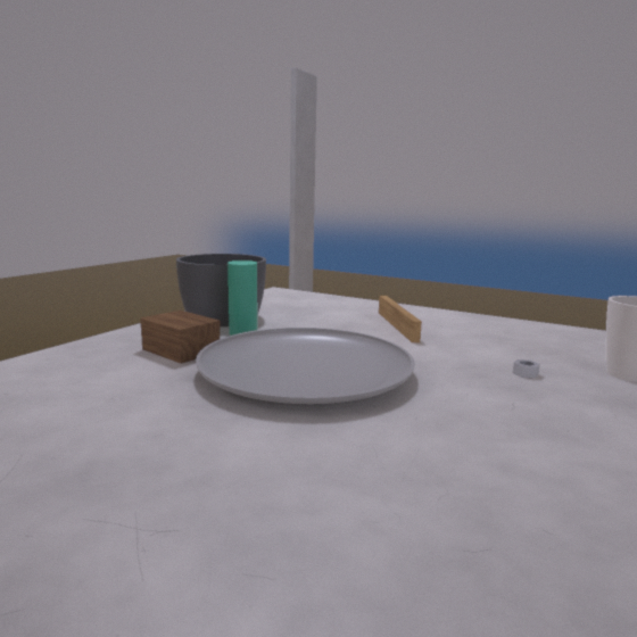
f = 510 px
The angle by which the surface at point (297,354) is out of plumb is 90°.
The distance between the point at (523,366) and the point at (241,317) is 10.9 in.
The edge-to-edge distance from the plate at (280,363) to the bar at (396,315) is 2.0 in.
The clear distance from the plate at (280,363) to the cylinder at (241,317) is 1.1 in.
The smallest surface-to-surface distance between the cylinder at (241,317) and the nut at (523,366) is 10.2 in.
